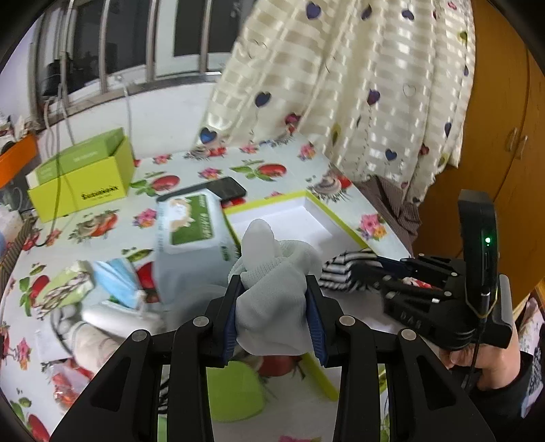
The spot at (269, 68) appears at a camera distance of 37.1 centimeters.
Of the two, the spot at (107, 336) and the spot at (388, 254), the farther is the spot at (388, 254).
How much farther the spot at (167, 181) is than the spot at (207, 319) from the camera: 33.5 centimeters.
